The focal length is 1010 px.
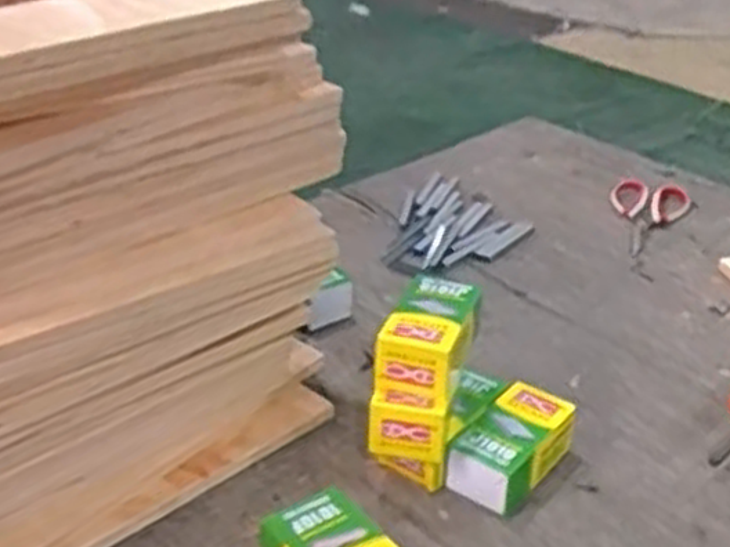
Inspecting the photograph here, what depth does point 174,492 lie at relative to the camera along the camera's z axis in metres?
0.875

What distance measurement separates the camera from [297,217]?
2.855 ft

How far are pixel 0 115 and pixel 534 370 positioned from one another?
1.994ft

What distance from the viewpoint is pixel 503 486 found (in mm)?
869

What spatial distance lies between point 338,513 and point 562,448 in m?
0.239

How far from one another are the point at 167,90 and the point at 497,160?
80.9cm

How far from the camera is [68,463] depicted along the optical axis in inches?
31.94

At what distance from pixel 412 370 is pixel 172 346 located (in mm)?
201

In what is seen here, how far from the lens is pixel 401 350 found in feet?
2.795

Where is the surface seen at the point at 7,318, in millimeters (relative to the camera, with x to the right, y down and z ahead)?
(-255, 32, 715)

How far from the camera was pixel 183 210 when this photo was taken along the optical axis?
2.676 ft

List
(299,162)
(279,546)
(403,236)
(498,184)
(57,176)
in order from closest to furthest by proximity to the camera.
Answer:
(57,176) < (279,546) < (299,162) < (403,236) < (498,184)

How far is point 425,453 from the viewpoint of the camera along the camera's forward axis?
86.5 centimetres

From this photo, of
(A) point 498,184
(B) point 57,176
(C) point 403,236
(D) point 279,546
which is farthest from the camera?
(A) point 498,184

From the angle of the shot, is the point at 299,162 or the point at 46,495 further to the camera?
the point at 299,162

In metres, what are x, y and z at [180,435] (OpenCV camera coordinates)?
(-0.165, 0.145, 0.897)

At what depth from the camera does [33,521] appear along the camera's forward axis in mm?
793

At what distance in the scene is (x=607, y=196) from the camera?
1401 millimetres

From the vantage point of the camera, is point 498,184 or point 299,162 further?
point 498,184

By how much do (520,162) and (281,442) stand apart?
0.716 m

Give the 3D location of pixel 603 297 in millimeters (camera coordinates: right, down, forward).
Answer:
(281, 29, 1204)

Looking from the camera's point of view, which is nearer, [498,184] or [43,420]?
[43,420]

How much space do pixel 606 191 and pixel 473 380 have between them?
1.818 feet
